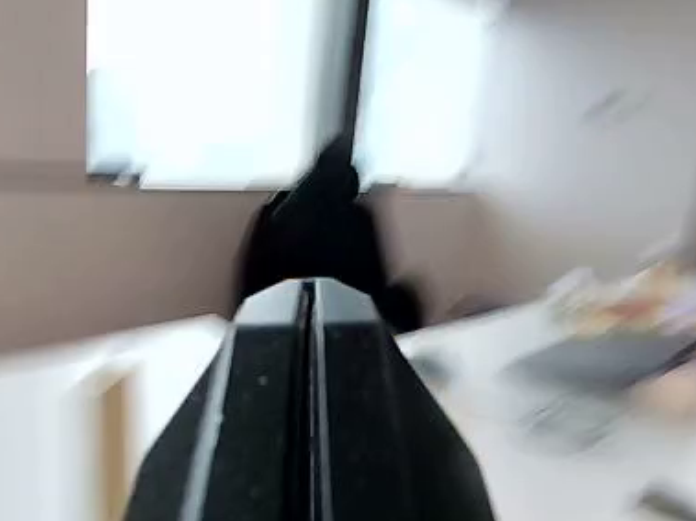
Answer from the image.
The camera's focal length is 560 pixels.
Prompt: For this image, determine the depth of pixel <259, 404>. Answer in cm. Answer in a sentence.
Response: In this image, the depth of pixel <259, 404> is roughly 7 centimetres.

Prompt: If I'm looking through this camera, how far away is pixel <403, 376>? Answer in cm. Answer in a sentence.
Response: Measured from the camera, pixel <403, 376> is 7 centimetres away.

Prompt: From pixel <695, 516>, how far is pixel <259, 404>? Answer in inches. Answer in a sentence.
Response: The real-world distance between pixel <695, 516> and pixel <259, 404> is approximately 27 inches.

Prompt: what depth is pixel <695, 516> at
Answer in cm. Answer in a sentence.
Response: The camera sees pixel <695, 516> at a depth of 60 centimetres.

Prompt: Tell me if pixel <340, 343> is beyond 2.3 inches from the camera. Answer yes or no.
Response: Yes

